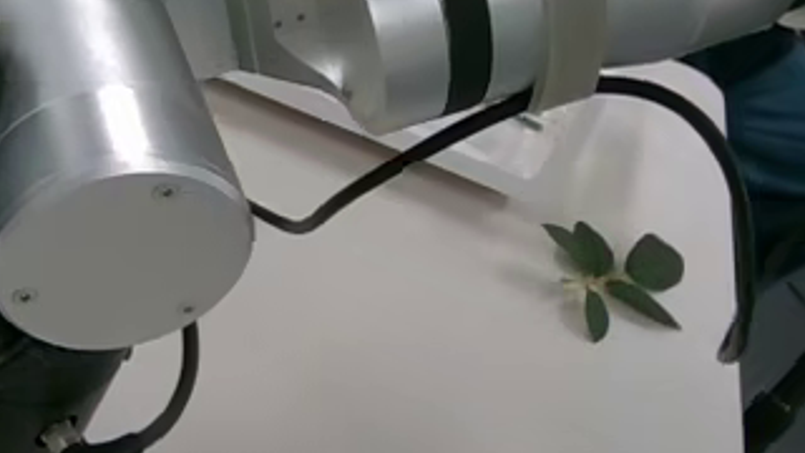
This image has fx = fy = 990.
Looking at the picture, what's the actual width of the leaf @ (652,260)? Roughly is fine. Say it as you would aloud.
Four centimetres
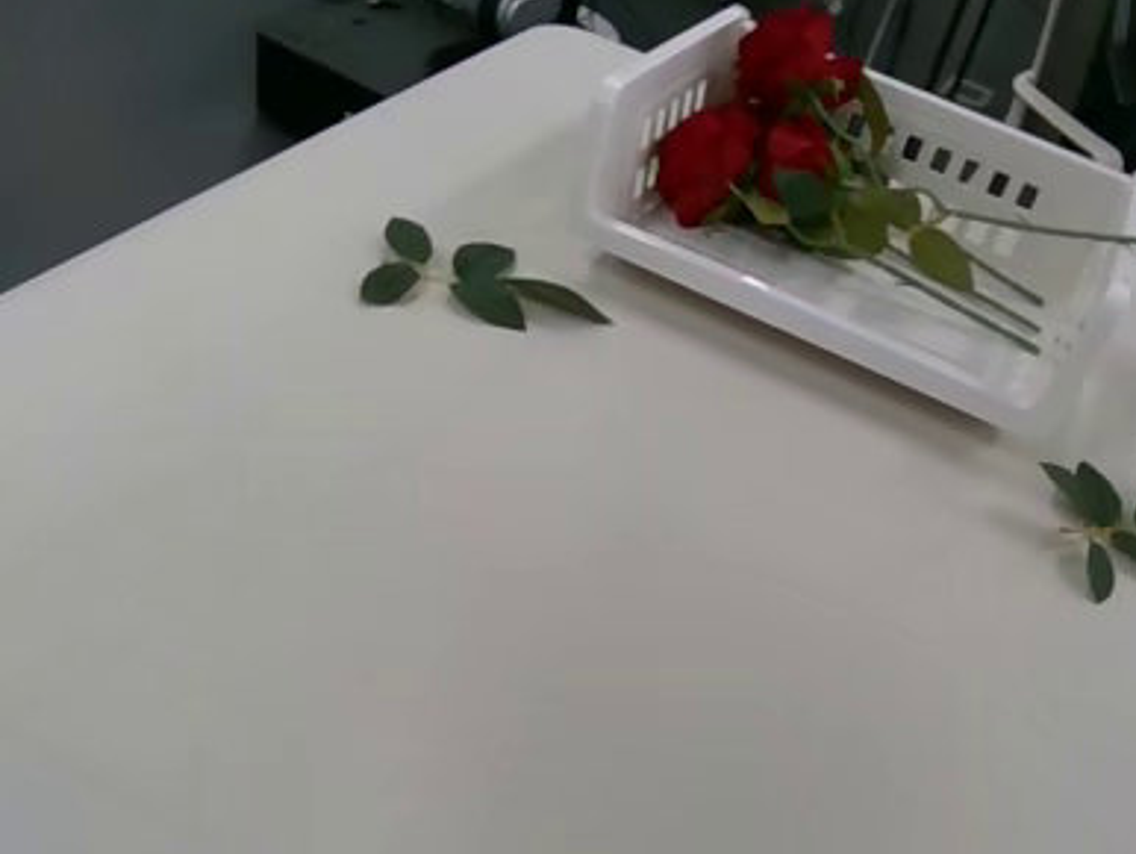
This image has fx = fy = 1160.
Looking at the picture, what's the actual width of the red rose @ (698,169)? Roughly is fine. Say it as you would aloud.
Six centimetres
